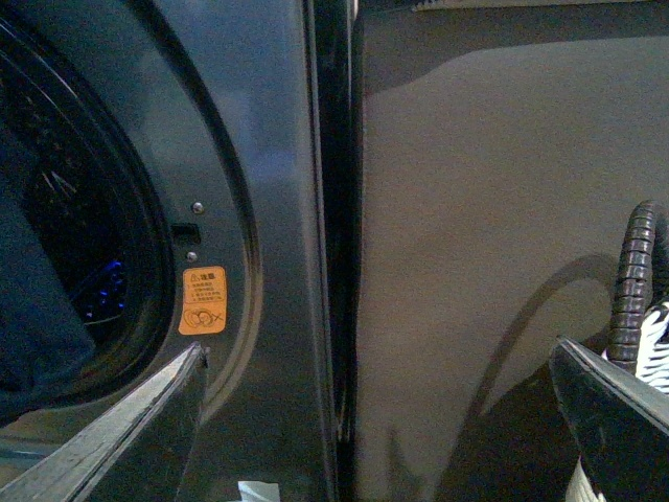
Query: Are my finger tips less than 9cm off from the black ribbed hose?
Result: nope
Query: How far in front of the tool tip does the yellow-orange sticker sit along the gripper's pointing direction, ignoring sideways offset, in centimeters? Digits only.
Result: 17.1
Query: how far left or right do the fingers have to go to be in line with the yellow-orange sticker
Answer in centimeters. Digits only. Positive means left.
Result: +10.2
